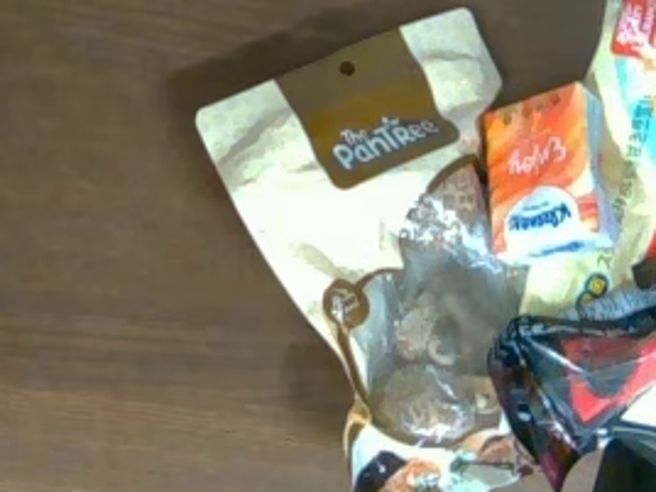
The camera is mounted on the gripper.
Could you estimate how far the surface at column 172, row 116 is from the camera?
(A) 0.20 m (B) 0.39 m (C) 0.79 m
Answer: (B) 0.39 m
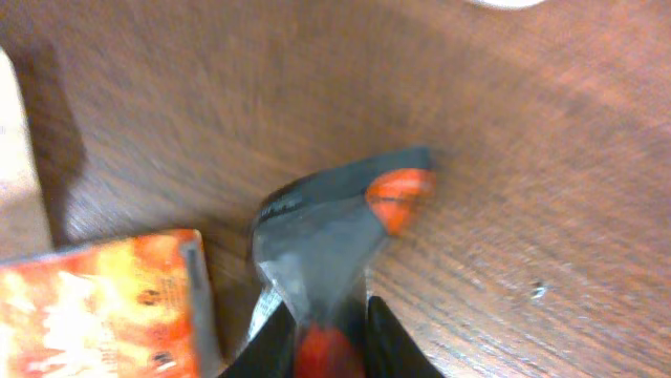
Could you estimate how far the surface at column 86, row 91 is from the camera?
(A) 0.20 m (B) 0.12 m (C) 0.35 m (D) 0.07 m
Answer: (B) 0.12 m
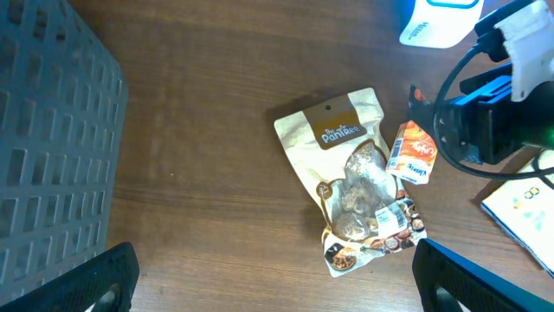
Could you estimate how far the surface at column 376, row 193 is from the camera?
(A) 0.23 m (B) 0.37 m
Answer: (B) 0.37 m
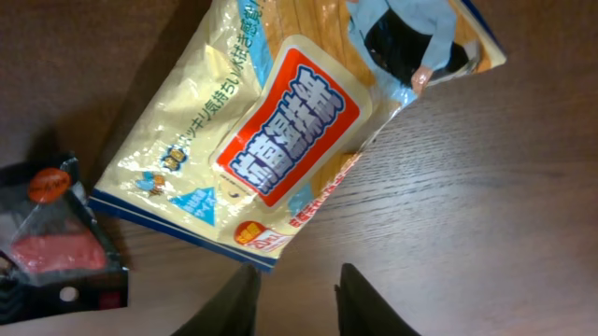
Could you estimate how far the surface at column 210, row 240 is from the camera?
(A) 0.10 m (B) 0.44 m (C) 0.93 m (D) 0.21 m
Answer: (D) 0.21 m
